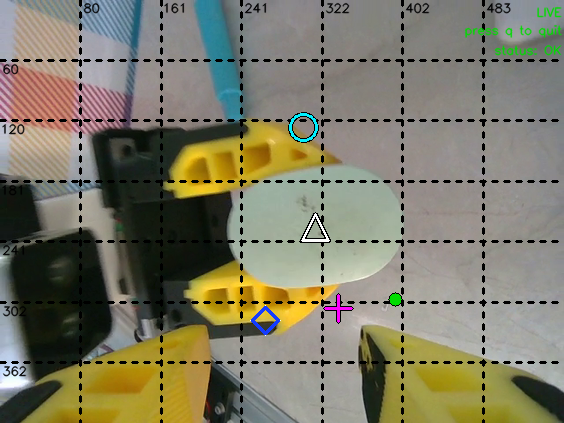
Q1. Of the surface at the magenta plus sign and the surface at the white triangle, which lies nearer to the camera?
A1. It's the surface at the white triangle.

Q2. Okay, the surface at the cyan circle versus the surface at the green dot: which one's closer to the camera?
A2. Pretty sure it's the surface at the green dot.

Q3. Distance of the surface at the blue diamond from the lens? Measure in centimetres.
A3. Roughly 13.5 centimetres from the viewpoint.

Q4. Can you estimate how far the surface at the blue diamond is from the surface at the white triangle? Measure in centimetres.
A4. Straight line: 4.6 centimetres.

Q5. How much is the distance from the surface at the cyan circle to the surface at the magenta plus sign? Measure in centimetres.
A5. I get 19.0 centimetres.

